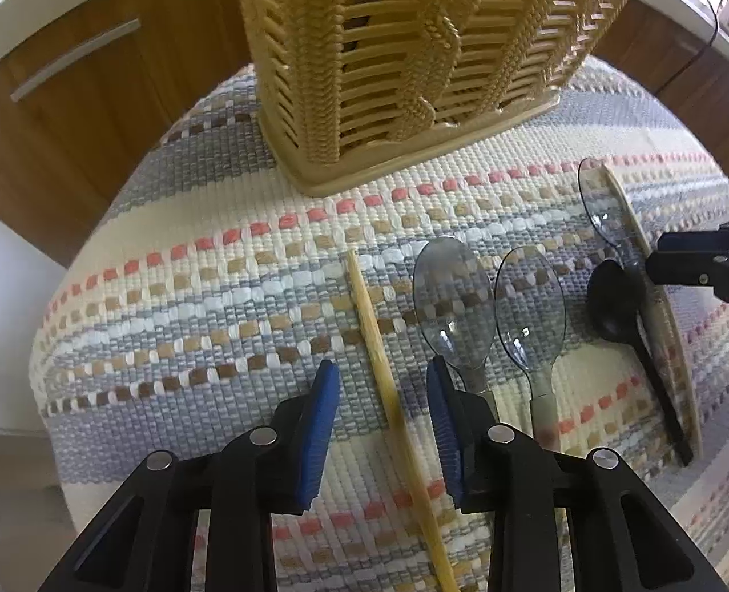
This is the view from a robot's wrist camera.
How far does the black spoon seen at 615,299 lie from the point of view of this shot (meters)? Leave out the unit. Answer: 0.13
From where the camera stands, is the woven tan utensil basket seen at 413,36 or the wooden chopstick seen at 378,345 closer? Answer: woven tan utensil basket
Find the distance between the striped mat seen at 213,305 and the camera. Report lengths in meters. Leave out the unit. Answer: 0.14
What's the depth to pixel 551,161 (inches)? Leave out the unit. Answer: 7
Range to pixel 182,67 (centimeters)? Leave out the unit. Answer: 24
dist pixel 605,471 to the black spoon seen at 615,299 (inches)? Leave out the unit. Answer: 4
